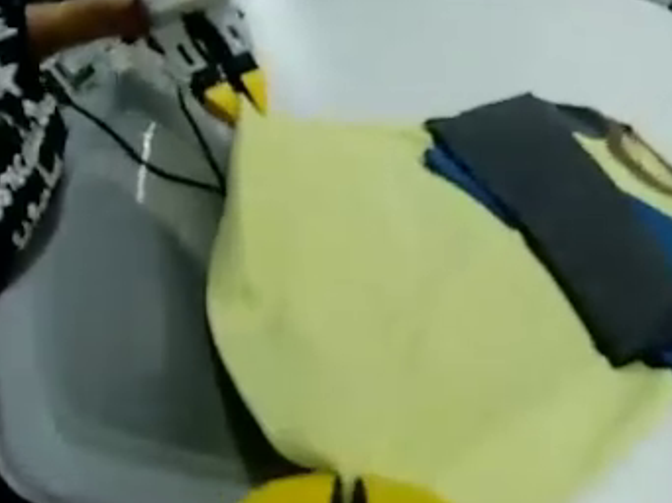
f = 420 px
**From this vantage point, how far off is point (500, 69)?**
Relative to the camera, point (500, 69) sits at a depth of 19.1 inches.

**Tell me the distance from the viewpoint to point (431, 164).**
The distance from the camera to point (431, 164) is 13.7 inches.

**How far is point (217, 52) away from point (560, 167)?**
Between point (217, 52) and point (560, 167), the distance is 12.2 inches.

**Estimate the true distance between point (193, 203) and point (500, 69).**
Measured point to point, point (193, 203) and point (500, 69) are 16.5 inches apart.

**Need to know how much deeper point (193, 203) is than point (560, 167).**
The offset in depth of point (193, 203) relative to point (560, 167) is 2.1 inches.

